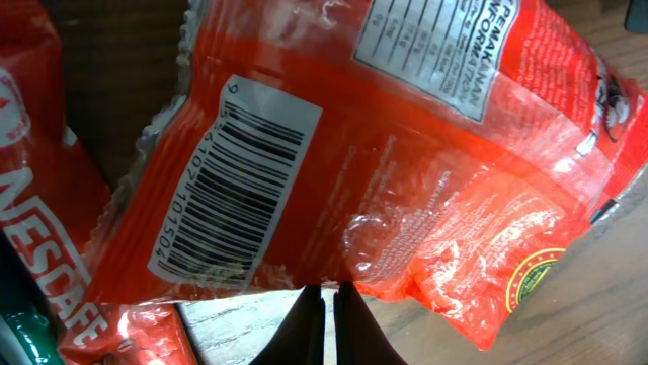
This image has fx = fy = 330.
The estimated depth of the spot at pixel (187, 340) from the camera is 10.3 centimeters.
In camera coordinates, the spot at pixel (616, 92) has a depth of 8.7 centimeters.
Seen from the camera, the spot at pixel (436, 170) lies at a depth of 7.4 centimeters.
